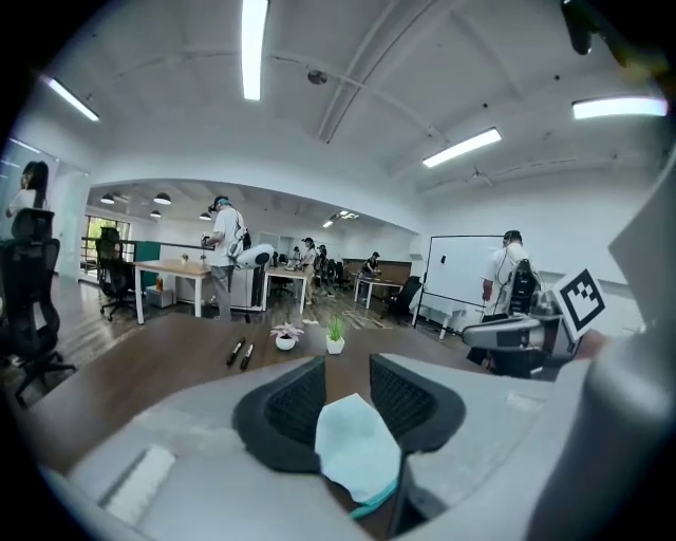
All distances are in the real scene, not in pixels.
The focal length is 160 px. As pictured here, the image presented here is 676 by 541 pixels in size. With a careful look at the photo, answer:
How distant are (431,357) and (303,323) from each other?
2135mm

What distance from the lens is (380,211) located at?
301.1 cm

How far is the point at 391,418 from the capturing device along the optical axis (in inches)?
2.91

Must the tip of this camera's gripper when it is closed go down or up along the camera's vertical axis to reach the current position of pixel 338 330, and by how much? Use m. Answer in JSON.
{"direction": "down", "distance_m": 0.127}

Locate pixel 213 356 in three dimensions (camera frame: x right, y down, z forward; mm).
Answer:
(-356, 225, 338)

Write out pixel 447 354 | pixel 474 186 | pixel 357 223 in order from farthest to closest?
pixel 357 223 > pixel 474 186 > pixel 447 354

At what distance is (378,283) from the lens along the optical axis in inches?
147.61

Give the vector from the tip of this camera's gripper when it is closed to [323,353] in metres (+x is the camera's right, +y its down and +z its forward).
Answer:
(-0.072, 0.205, 0.380)

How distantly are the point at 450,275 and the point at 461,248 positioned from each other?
1.238ft

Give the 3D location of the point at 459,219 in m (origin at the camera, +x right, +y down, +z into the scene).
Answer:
(2.255, -1.079, 2.590)

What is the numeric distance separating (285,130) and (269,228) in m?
3.03

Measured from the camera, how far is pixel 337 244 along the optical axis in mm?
5435

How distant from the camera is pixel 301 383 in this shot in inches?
3.08

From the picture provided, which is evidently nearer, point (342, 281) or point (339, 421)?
point (339, 421)

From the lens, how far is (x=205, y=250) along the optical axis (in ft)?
6.37

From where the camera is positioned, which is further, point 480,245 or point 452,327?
point 452,327

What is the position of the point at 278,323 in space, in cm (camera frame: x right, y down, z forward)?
(-95.7, 72.3, 219.6)

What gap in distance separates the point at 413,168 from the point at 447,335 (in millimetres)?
3184

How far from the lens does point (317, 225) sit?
16.834 ft

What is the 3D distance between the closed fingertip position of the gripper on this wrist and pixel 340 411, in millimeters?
213

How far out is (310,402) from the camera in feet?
0.27

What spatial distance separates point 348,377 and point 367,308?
3.64 m

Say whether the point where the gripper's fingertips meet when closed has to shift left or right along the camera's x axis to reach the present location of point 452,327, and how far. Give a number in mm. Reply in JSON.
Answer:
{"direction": "right", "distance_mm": 2056}

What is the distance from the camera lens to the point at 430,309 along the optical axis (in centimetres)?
298.1

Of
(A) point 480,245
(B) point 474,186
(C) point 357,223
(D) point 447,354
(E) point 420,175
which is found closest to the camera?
(D) point 447,354

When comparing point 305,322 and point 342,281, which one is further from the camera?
point 342,281

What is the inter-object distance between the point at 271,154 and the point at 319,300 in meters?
3.27
